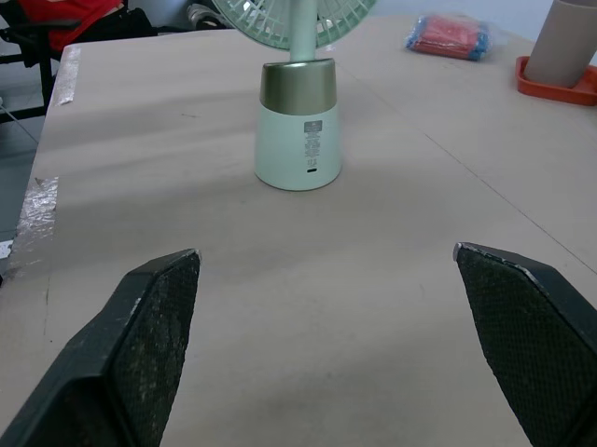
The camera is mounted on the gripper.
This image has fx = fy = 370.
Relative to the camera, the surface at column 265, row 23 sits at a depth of 261 mm.
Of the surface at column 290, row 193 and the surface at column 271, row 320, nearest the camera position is the surface at column 271, row 320.
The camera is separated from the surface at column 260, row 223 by 278 mm.
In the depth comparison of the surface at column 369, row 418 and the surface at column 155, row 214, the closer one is the surface at column 369, row 418.
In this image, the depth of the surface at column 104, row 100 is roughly 431 mm.
